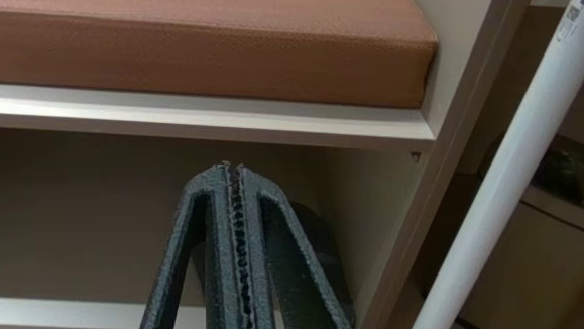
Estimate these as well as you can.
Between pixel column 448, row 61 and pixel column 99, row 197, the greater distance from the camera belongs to pixel column 99, row 197.
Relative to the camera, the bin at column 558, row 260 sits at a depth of 0.97 m.
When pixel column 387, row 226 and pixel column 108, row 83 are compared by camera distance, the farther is pixel column 387, row 226.
